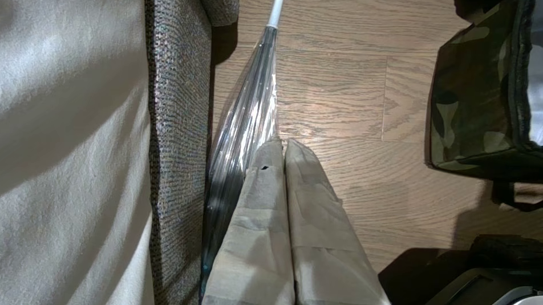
How much distance separates the camera from the point at (495, 90)?
Options: 26.1cm | 47.3cm
47.3cm
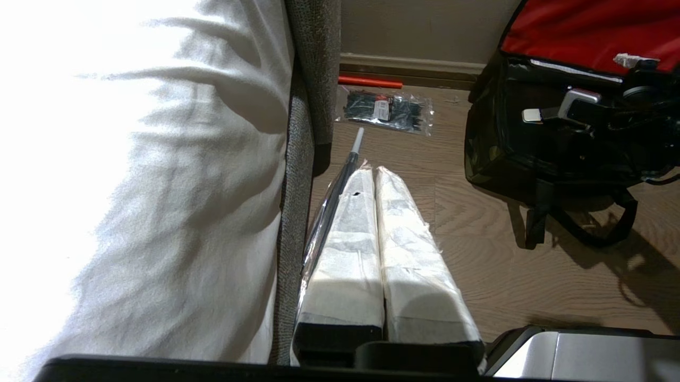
How much distance separates the camera from the point at (527, 112)?
Options: 29.3cm | 43.2cm | 63.6cm
63.6cm
